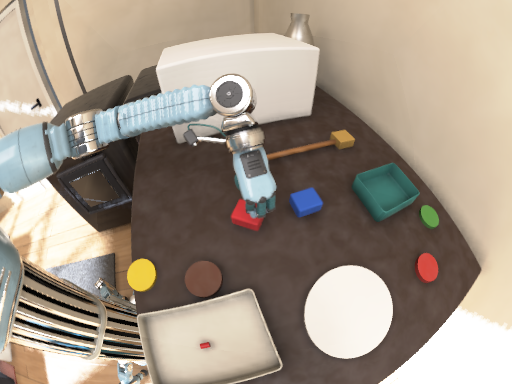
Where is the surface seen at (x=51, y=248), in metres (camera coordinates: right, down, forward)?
(-1.934, 0.534, 1.168)

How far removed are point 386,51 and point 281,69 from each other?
1.261 feet

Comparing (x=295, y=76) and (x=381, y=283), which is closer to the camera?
(x=381, y=283)

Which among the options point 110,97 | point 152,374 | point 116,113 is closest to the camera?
point 152,374

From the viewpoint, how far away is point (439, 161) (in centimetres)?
43.3

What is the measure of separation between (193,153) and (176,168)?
71 millimetres

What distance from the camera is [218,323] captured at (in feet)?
0.970

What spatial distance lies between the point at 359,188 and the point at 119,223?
1566 millimetres

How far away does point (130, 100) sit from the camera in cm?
75.7

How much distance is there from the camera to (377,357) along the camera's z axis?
0.234m

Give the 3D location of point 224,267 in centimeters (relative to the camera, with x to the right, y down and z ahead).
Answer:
(-6.0, 14.4, 36.5)

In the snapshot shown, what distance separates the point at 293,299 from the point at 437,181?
1.850 feet

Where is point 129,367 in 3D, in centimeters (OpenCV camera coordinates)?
(-61.6, 85.5, 58.5)

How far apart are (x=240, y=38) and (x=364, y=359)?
956 millimetres

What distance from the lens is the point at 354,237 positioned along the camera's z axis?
0.395m

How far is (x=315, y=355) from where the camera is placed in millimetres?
256

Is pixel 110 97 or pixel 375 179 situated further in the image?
pixel 110 97

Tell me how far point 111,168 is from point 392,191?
126.5cm

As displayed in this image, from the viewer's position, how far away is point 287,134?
0.620 metres

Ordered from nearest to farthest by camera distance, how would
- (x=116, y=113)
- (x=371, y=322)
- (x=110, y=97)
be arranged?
(x=371, y=322), (x=116, y=113), (x=110, y=97)

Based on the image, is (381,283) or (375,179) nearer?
(381,283)

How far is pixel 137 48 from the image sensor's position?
1152 mm

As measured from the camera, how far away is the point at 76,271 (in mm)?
1059
